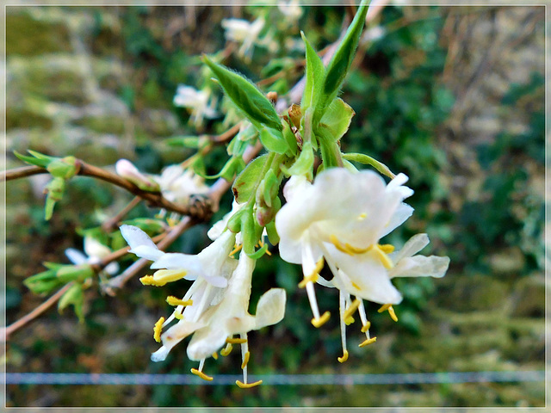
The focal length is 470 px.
[request] The flower cluster @ column 207, row 299 to the stamen @ column 343, row 325, how far?
[reply] 20mm.
[request] What distance separates the flower cluster @ column 207, row 299 from the camera?
[reply] 66mm.
[request] Let me know the depth of the honeysuckle blossom @ column 351, row 240.
[reply] 59mm.
[request] So how far is the honeysuckle blossom @ column 351, row 240 from the spot at pixel column 349, row 267?
[reply] 3mm.
[request] Distance from the green leaf @ column 245, row 96 to the spot at pixel column 325, row 200?
[reply] 18mm.
